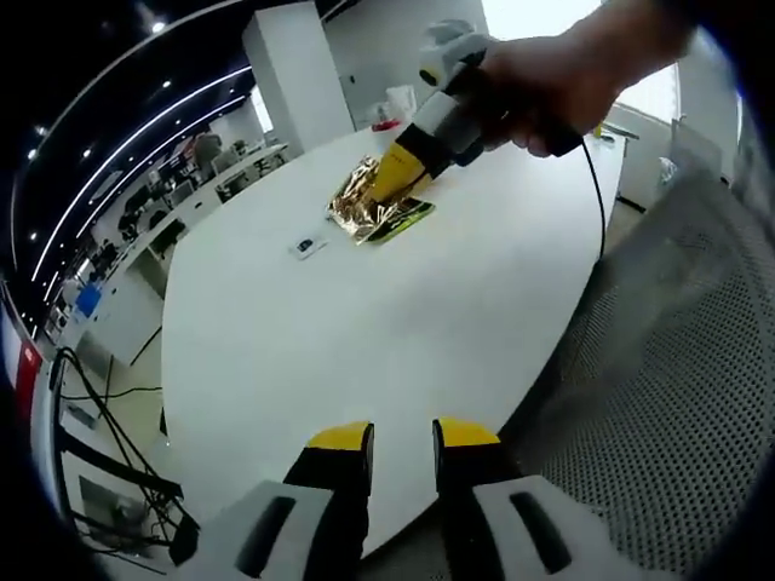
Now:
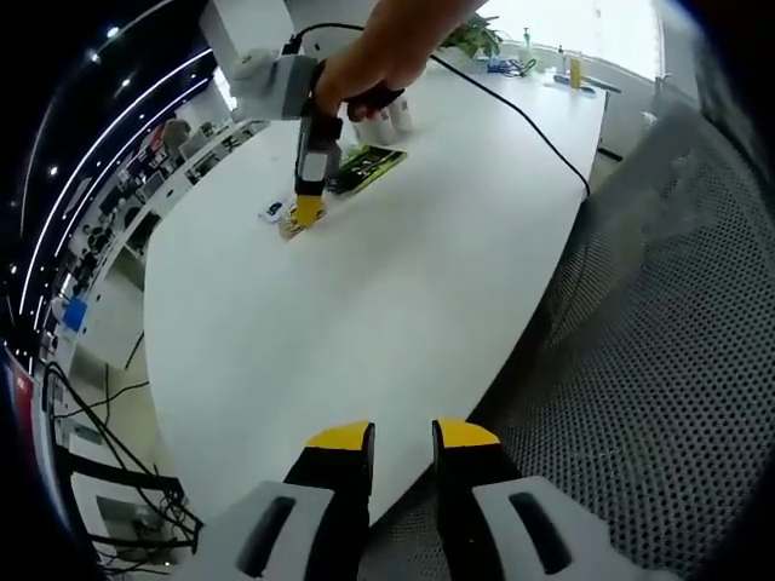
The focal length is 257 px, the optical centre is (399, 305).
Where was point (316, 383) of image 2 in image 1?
[336, 417]
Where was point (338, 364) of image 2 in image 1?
[359, 403]
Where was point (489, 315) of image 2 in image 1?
[503, 370]
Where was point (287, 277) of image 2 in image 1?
[315, 314]
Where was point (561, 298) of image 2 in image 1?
[569, 357]
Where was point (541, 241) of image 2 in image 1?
[556, 302]
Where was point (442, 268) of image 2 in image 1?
[463, 323]
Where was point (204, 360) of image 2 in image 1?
[223, 378]
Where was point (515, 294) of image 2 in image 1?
[528, 352]
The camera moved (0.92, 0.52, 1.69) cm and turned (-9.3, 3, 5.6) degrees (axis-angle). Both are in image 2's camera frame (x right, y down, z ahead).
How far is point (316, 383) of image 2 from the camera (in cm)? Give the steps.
Match in image 1: (336, 417)
Lens distortion: too large to triangulate
Depth by eye ≈ 17.4 cm
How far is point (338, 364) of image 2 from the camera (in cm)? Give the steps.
Match in image 1: (359, 403)
Lens distortion: small
With the camera's turn undone = (359, 403) rotated by (9.3, -3, -5.6) degrees = (355, 362)
Parallax in x = 355 - 338 = 17 px
Pixels from centre = 355 - 399 = -44 px
Depth = (focal length · move right - pixels from centre · move ahead) / parallax = (257 · 0.92 - (-44) · 1.69) / 17 = (236.44 - (-74.36)) / 17 = 310.8 / 17 = 18.3 cm
